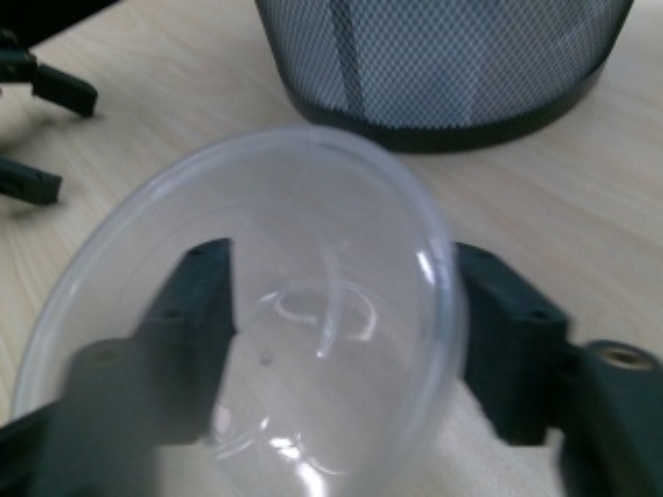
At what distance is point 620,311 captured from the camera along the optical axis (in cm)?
17.5

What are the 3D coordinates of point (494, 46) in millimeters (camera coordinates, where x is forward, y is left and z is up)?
(192, -67, 84)

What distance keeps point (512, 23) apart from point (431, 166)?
71mm

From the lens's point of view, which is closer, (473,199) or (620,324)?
(620,324)

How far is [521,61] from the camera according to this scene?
0.657 feet

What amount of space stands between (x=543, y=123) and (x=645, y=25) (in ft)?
0.357

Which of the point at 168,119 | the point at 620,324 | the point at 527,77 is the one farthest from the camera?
the point at 168,119

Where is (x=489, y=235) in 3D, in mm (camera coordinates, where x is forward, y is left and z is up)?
(203, -69, 6)

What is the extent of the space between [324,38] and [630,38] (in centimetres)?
18.7

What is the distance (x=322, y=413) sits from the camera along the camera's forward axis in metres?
0.164

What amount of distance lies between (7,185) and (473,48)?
247 mm

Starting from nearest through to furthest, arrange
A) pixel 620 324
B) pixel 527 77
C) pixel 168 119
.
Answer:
pixel 620 324, pixel 527 77, pixel 168 119

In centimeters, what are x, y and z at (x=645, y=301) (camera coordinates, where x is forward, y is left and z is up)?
(17.6, -11.6, -2.0)

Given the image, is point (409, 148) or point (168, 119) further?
point (168, 119)

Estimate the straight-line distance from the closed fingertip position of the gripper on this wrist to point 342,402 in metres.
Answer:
0.073

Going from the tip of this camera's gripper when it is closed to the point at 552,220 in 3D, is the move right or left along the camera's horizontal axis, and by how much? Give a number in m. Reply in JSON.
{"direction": "right", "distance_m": 0.095}

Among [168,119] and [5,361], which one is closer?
[5,361]

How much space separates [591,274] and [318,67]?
15.2 cm

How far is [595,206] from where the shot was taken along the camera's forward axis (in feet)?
0.668

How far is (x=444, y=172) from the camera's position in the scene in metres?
0.228

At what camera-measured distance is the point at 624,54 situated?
260 millimetres

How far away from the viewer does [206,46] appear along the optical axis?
1.154 ft

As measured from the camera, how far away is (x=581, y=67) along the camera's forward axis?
221 millimetres

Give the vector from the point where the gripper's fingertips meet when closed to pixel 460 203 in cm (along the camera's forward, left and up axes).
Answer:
(10.3, -6.0, 2.7)

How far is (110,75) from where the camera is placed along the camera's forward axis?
0.353m

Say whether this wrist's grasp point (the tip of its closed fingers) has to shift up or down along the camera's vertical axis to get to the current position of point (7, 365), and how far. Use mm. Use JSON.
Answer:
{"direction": "down", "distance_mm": 48}

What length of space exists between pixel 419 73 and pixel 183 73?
207 mm
